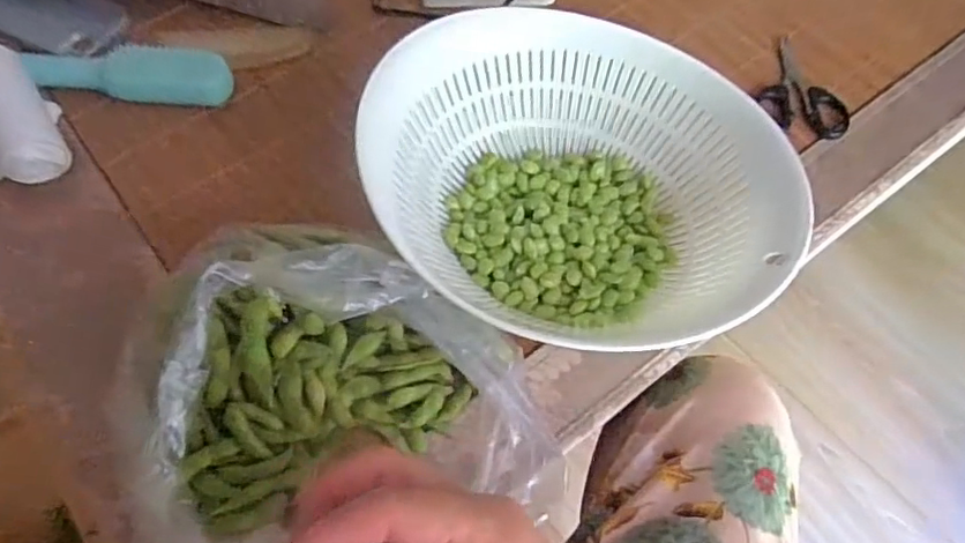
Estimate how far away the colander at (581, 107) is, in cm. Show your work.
Edges: (360, 183), (810, 183)
Physical span ≈ 31.4 cm
Span in the image = 810 - 360 = 450 px
Focal length ≈ 650 px
Depth = focal length * physical span / span in the image = 650 * 31.4 / 450 = 45.4 cm
